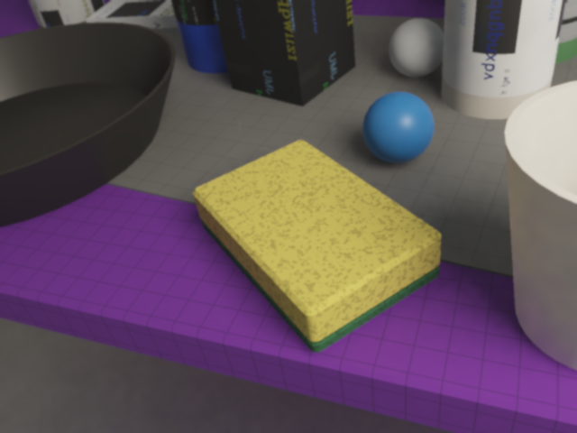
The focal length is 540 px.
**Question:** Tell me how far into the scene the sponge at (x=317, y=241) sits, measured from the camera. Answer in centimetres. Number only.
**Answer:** 23.5

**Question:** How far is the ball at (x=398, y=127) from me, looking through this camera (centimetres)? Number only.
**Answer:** 28.8

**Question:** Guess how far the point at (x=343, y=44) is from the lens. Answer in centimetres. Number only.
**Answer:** 39.9

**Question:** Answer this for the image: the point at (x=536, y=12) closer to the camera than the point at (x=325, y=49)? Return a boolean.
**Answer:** True

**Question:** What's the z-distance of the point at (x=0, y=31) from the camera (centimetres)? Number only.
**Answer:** 62.8

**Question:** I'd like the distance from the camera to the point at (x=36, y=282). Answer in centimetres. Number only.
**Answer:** 28.0

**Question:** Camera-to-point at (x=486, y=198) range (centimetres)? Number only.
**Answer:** 28.1

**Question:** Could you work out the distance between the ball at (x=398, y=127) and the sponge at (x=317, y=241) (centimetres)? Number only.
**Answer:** 9.1

